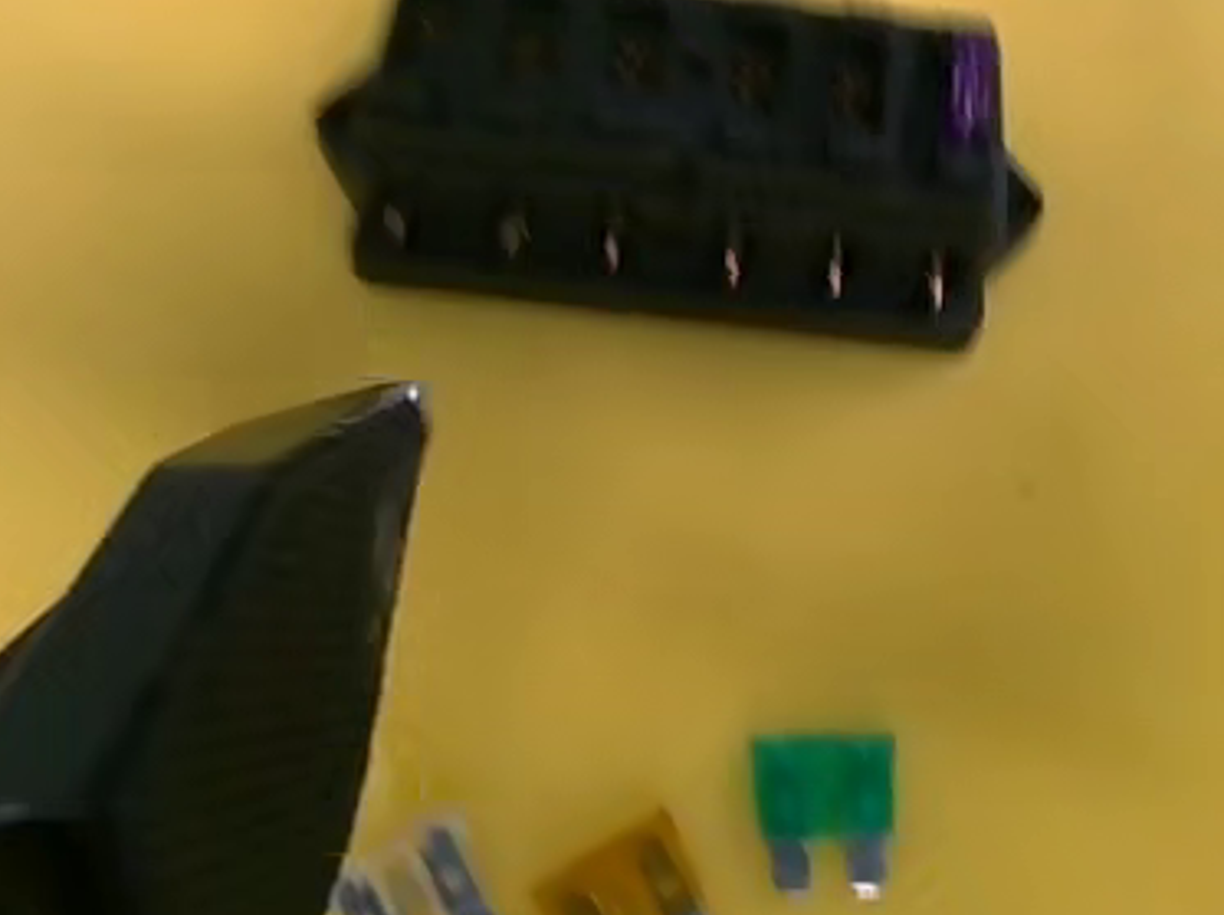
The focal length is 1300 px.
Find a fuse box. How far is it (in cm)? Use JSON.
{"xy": [680, 145], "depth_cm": 17.2}
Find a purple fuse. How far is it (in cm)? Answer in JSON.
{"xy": [969, 86], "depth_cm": 18.1}
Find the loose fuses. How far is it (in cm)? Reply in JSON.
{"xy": [641, 896], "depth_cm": 15.1}
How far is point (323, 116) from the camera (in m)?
0.185
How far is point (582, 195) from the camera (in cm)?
17.6
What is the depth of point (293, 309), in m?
0.186
